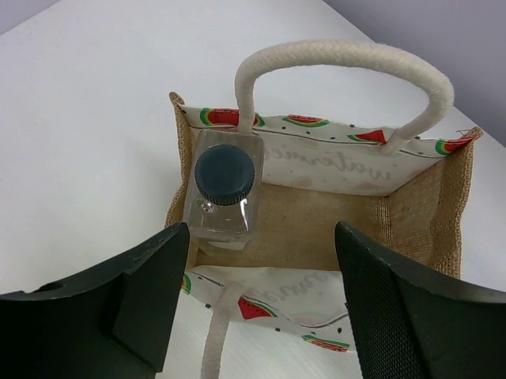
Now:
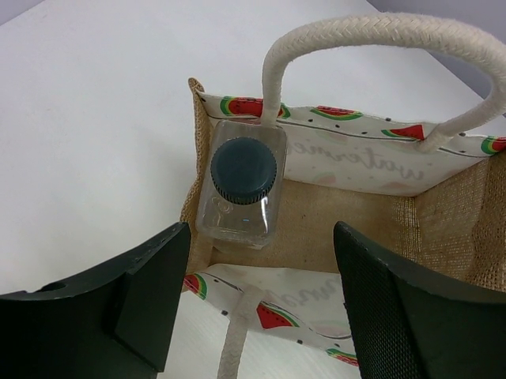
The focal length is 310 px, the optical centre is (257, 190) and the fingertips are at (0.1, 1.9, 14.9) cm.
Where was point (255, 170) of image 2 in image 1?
[234, 174]
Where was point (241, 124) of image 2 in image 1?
[221, 132]
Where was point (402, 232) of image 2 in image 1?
[376, 230]
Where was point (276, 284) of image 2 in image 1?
[259, 282]
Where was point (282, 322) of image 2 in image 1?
[262, 313]
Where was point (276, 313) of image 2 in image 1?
[256, 306]
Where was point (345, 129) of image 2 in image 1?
[316, 135]
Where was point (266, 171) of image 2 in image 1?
[244, 175]
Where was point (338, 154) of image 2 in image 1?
[312, 158]
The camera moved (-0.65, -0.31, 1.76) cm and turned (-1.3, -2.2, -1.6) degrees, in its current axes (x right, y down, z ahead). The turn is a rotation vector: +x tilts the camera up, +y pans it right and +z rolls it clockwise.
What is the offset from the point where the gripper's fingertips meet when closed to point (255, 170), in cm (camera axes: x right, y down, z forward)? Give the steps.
Same point in image 1: (234, 174)
Lens distortion: small, but the parallax is too slight for a reliable depth
Estimated depth ≈ 16.5 cm
Right of the camera = (x - centre x) · depth / focal length = (255 - 257) · 16.5 / 310 = -0.1 cm
Down from the camera = (y - centre y) · depth / focal length = (170 - 190) · 16.5 / 310 = -1.1 cm
Offset = (right, down, depth) - fingertips = (-0.1, -1.1, 16.5) - (0.1, 1.9, 14.9) = (-0.2, -3.0, 1.6) cm
Between the fingers? no
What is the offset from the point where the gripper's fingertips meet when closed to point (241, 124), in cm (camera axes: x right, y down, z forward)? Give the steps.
Same point in image 1: (221, 132)
Lens distortion: small
With the camera's turn undone = (221, 132) rotated by (1.3, 2.2, 1.6) degrees = (235, 124)
Disparity in x = 235 - 241 = -6 px, too small to triangulate
Estimated depth ≈ 20.2 cm
Right of the camera = (x - centre x) · depth / focal length = (241 - 257) · 20.2 / 310 = -1.0 cm
Down from the camera = (y - centre y) · depth / focal length = (124 - 190) · 20.2 / 310 = -4.3 cm
Offset = (right, down, depth) - fingertips = (-1.0, -4.3, 20.2) - (0.1, 1.9, 14.9) = (-1.1, -6.2, 5.3) cm
Between the fingers? no
